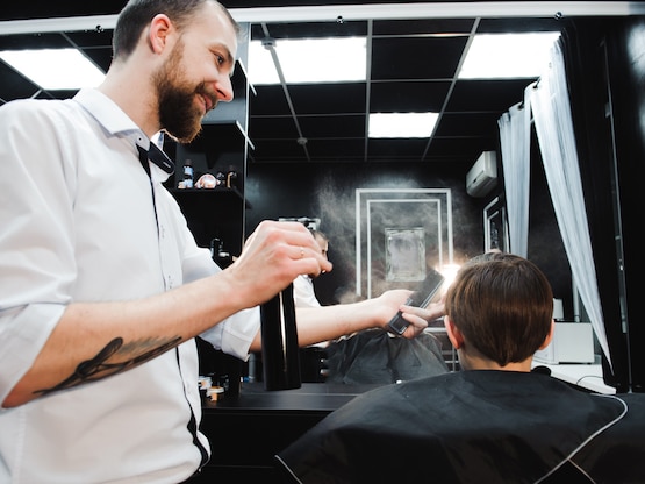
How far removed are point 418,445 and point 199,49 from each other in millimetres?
1043

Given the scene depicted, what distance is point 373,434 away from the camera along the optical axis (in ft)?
3.43

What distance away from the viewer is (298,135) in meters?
5.12

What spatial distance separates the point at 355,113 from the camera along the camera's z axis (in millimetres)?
4521

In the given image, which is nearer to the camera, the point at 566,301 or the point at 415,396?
the point at 415,396

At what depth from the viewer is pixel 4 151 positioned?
2.18 ft

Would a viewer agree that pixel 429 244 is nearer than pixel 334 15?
No

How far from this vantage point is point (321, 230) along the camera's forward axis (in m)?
5.84

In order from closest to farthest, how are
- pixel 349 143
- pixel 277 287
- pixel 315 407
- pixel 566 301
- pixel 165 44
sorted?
1. pixel 277 287
2. pixel 165 44
3. pixel 315 407
4. pixel 566 301
5. pixel 349 143

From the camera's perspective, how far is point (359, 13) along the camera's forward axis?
231 cm

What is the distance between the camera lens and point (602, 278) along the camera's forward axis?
248 cm

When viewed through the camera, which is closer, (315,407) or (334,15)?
(315,407)

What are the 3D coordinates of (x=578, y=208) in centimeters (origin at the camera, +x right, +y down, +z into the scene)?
(152, -20, 269)

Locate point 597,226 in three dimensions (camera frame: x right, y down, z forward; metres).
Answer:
(1.53, -0.09, 2.50)

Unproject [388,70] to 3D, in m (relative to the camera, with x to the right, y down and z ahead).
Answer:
(0.54, -1.41, 3.72)

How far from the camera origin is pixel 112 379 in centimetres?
80

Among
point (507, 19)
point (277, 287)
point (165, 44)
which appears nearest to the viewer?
point (277, 287)

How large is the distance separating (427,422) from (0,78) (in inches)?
176

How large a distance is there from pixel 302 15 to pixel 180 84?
1540mm

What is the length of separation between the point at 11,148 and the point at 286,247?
1.41 feet

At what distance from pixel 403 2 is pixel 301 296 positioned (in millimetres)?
2269

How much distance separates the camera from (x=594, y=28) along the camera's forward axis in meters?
2.71

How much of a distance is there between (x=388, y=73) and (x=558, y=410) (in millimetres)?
3239
